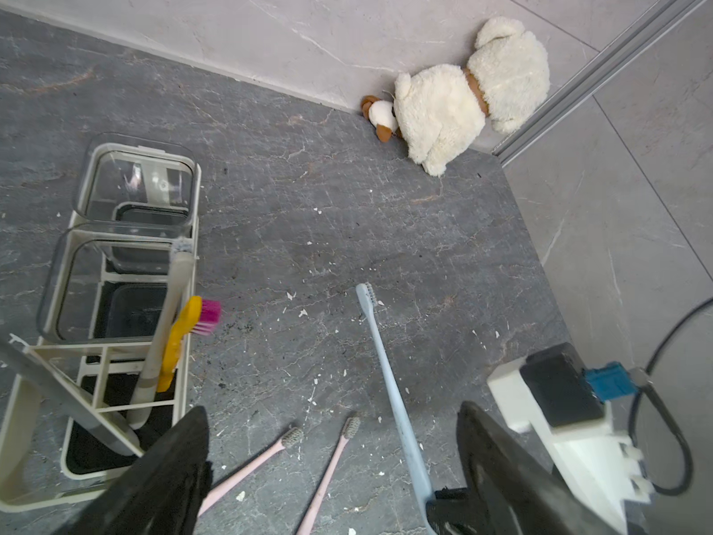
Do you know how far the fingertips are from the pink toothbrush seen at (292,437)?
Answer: Around 23 centimetres
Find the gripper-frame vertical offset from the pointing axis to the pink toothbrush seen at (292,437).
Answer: 19 centimetres down
